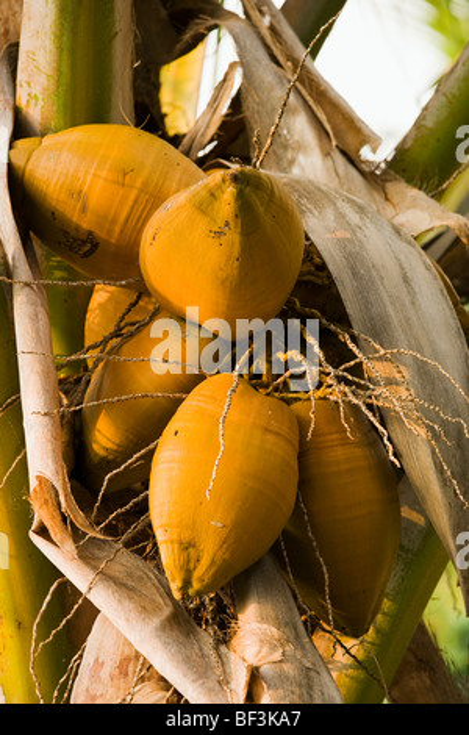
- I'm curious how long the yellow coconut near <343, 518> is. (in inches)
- 8.7 inches
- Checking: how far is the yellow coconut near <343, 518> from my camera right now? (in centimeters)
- 127.7 centimeters
